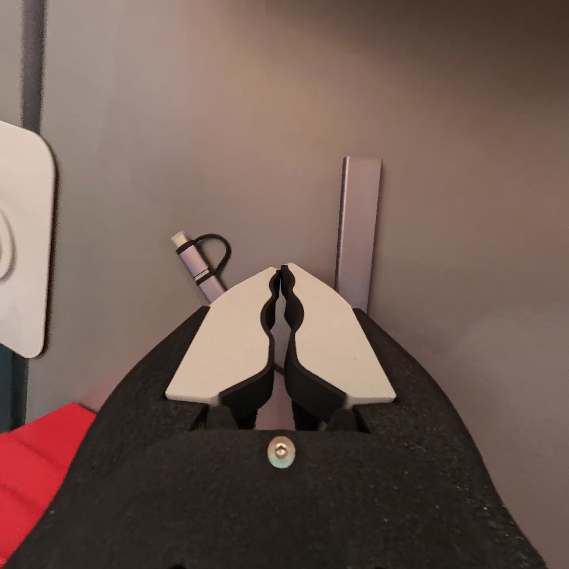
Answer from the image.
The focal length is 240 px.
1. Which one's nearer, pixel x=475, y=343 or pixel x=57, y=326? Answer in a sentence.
Comparing pixel x=475, y=343 and pixel x=57, y=326, the smaller distance from the camera belongs to pixel x=475, y=343.
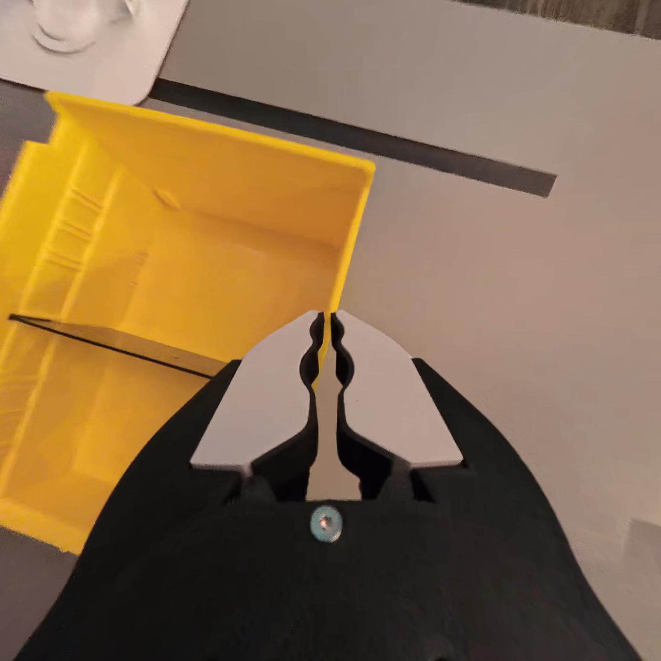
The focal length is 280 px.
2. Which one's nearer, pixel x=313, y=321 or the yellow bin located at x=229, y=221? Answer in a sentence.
Comparing pixel x=313, y=321 and the yellow bin located at x=229, y=221, the smaller distance from the camera belongs to pixel x=313, y=321.
